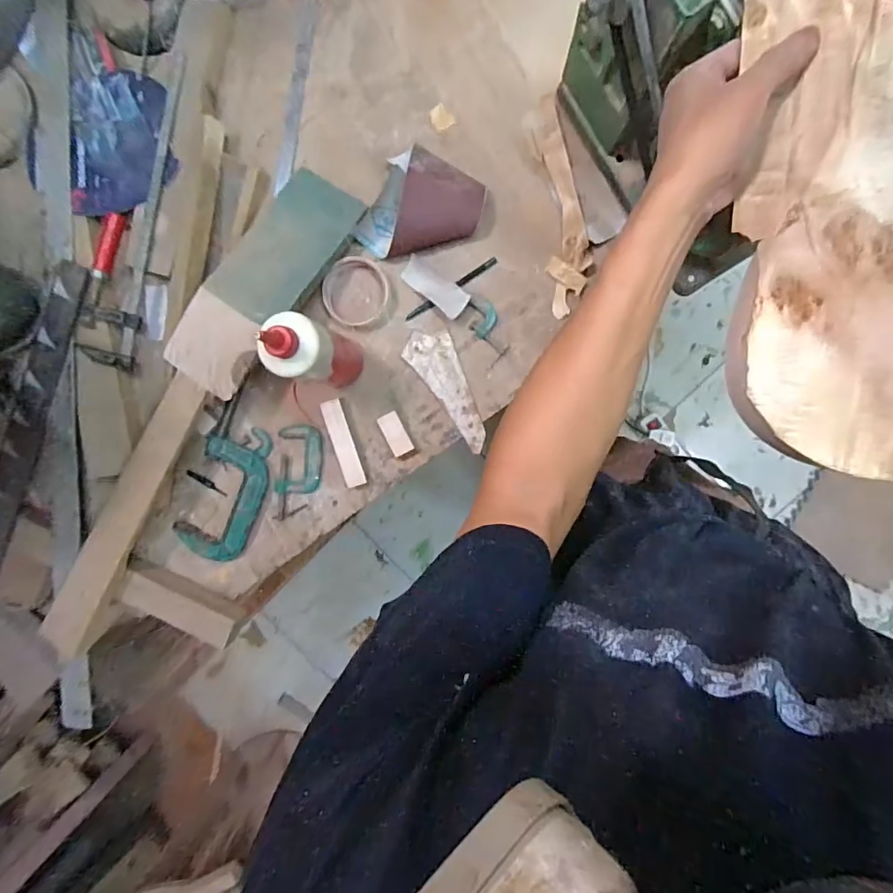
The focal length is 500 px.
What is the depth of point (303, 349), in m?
0.546
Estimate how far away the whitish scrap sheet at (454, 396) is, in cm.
67.1
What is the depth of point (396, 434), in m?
0.657
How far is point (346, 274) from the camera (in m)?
0.648
